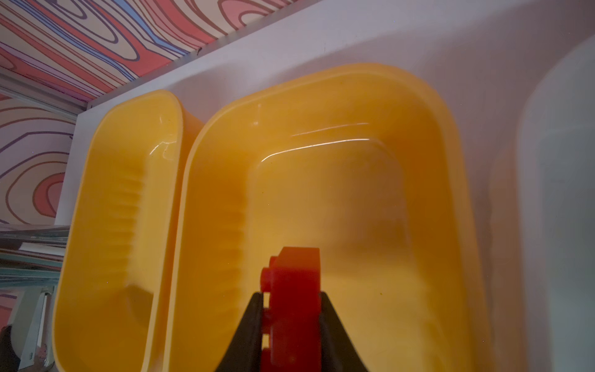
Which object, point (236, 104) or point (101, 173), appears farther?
point (101, 173)

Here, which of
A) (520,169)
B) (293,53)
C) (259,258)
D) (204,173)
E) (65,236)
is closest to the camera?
(520,169)

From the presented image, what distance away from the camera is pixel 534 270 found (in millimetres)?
107

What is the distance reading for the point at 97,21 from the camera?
0.944 ft

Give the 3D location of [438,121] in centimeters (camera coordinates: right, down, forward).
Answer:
(6.3, -2.4, 8.6)

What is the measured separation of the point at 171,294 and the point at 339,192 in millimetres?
135

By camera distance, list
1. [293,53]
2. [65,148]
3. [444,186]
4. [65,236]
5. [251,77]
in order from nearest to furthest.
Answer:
[444,186] < [293,53] < [251,77] < [65,236] < [65,148]

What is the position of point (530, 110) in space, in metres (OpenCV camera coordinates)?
(0.138, -0.039, 0.118)

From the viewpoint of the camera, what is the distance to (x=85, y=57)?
0.349m

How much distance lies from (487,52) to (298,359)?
196 millimetres

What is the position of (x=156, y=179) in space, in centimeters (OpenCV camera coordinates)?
(-17.2, -0.7, 27.7)

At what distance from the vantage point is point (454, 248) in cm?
8.1

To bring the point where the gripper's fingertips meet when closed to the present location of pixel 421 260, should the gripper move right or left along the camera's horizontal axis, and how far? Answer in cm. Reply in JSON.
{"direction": "right", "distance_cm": 8.4}

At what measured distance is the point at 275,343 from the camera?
0.249 feet

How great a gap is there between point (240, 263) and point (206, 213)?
0.055 metres

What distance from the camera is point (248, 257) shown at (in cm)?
18.8

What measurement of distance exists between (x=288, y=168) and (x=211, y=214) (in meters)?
0.073

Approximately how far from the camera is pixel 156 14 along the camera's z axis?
27.4cm

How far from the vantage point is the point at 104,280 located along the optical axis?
0.801 ft

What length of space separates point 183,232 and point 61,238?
31.3 centimetres

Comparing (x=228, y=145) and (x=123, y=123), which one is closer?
(x=228, y=145)

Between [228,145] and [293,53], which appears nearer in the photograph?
[228,145]

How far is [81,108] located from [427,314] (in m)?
0.692

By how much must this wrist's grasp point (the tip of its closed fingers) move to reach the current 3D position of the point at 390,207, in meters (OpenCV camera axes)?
(0.073, -0.036, 0.049)

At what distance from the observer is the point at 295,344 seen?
7.6 cm

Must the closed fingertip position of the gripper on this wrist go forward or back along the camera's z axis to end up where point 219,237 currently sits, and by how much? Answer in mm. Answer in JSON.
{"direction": "forward", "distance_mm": 76}

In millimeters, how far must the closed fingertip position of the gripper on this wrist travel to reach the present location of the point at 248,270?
99
